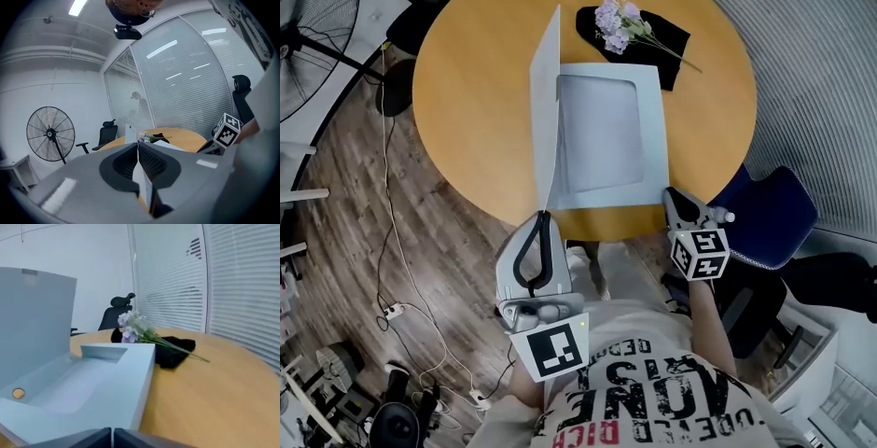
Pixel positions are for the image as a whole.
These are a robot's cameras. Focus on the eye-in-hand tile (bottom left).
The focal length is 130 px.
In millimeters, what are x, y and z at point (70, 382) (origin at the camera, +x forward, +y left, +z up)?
(263, 155, -102)

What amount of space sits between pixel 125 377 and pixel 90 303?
1.652m

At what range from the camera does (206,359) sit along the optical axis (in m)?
0.400

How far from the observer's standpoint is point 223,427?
16.2 cm

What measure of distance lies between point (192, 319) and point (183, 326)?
0.337ft

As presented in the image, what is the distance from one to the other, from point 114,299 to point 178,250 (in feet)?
2.934

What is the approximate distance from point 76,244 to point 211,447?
6.894ft

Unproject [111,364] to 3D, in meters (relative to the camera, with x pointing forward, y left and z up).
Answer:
(0.345, 0.076, -0.075)

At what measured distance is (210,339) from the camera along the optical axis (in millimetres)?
623

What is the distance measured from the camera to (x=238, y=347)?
50.9 cm

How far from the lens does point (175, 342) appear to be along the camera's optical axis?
1.575 ft

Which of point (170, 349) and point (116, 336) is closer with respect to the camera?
point (170, 349)

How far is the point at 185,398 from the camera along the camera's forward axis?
23.1cm

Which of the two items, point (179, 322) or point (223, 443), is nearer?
point (223, 443)

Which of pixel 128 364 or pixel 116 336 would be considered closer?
pixel 128 364

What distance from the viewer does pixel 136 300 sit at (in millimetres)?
1714

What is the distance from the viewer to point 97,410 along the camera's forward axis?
0.122 meters

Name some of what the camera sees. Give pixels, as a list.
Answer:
- raised cover [7,334]
